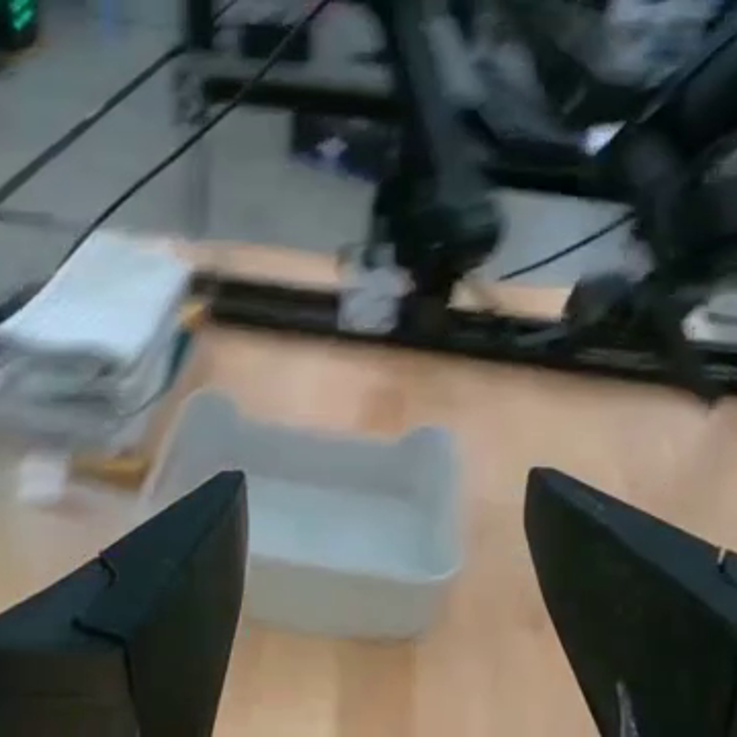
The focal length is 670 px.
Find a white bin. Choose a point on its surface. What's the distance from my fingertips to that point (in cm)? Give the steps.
Where the fingertips would meet: pixel (382, 491), depth ≈ 11.0 cm
White bin: pixel (353, 498), depth ≈ 52.0 cm
Ahead = object depth − fingertip depth = 52.0 − 11.0 = 41.0 cm
Right of the fingertips ≈ 1.5 cm
Down from the fingertips ≈ 7.7 cm
Straight-line distance = √(ahead² + right² + down²) = √(41.0² + 1.5² + 7.7²) = 41.7 cm
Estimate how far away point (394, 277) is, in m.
0.76
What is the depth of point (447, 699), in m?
0.40
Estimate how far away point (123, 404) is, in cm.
47.6
